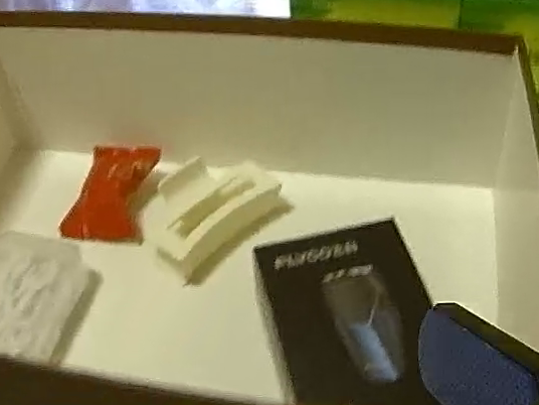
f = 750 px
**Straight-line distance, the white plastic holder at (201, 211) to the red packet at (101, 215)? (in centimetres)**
around 6.3 cm

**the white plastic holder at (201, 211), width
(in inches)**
around 2.2 in

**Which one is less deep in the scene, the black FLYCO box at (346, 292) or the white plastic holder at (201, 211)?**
the black FLYCO box

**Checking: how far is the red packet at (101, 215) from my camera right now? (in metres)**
around 0.463 m

